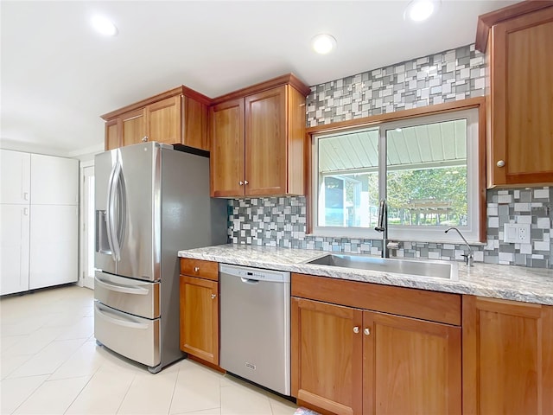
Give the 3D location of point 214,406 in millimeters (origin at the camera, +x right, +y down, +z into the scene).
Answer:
(-387, 1249, 1716)

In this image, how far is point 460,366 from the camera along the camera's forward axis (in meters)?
1.23

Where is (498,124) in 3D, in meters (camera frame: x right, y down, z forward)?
(1.13, -0.42, 1.40)

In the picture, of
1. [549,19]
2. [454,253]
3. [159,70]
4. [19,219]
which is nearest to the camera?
[549,19]

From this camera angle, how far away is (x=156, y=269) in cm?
207

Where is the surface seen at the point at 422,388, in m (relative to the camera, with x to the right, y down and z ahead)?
(0.69, 0.86, 1.31)

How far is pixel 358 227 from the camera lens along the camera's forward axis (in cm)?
218

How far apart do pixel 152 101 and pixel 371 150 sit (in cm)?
194

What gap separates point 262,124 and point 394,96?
1.01 metres

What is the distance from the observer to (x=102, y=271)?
7.94 feet

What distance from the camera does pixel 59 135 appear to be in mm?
3850

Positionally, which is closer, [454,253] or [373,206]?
[454,253]

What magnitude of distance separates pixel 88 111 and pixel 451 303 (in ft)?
12.0

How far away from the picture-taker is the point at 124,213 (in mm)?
2217

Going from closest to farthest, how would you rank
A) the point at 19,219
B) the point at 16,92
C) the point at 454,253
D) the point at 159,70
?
the point at 454,253 < the point at 159,70 < the point at 16,92 < the point at 19,219

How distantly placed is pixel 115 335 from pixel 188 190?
1346 millimetres

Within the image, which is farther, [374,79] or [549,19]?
[374,79]

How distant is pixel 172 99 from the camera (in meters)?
2.30

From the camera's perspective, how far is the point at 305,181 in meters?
2.34

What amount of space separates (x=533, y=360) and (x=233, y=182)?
6.80ft

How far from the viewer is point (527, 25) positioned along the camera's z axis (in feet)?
4.37

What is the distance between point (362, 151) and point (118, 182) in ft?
6.62

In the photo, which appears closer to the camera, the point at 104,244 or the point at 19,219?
the point at 104,244
